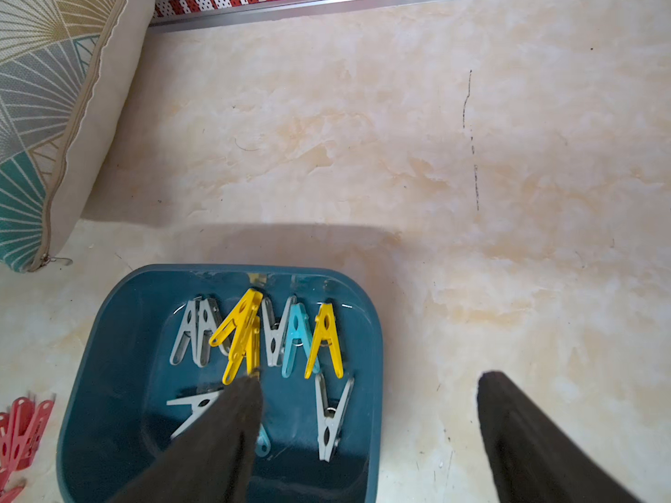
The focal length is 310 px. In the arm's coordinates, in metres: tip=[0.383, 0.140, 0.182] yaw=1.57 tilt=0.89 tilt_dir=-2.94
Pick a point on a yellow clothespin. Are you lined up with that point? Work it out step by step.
Yellow clothespin: pixel (324, 329)
Where the gripper would land, going straight down: (413, 379)
Error right in the image ≈ -0.071 m
Error up in the image ≈ 0.035 m
Image right, in the arm's axes = (cos(yaw), sin(yaw)) = (cos(1.57), sin(1.57)) = (0.001, 1.000)
Image up, in the arm's axes = (-sin(yaw), cos(yaw)) = (-1.000, 0.001)
Move = error right × image right + error up × image up = -0.071 × (0.001, 1.000) + 0.035 × (-1.000, 0.001) = (-0.035, -0.071) m
Goal = tip + move = (0.383, 0.140) + (-0.035, -0.071) = (0.348, 0.069) m
Length of the move = √((-0.035)² + (-0.071)²) = 0.079 m
Lined up (within 0.02 m)? 0.079 ≥ 0.02, so no
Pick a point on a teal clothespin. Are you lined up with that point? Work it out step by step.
Teal clothespin: pixel (296, 332)
Where the gripper would land, going straight down: (413, 379)
Error right in the image ≈ -0.097 m
Error up in the image ≈ 0.033 m
Image right, in the arm's axes = (cos(yaw), sin(yaw)) = (cos(1.57), sin(1.57)) = (0.001, 1.000)
Image up, in the arm's axes = (-sin(yaw), cos(yaw)) = (-1.000, 0.001)
Move = error right × image right + error up × image up = -0.097 × (0.001, 1.000) + 0.033 × (-1.000, 0.001) = (-0.033, -0.097) m
Goal = tip + move = (0.383, 0.140) + (-0.033, -0.097) = (0.350, 0.043) m
Length of the move = √((-0.033)² + (-0.097)²) = 0.102 m
Lined up (within 0.02 m)? 0.102 ≥ 0.02, so no
